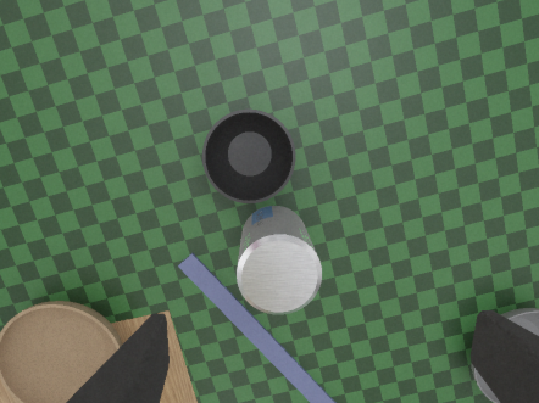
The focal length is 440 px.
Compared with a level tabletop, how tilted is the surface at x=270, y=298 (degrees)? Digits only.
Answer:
0
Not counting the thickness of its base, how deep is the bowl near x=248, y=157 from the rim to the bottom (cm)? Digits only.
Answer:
3.8
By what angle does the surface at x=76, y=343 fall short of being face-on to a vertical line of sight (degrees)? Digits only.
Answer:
0
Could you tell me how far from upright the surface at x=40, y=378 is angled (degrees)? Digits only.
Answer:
52
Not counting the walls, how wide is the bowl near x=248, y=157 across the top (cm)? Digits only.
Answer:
7.8
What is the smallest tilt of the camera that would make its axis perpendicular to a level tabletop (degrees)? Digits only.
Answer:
11
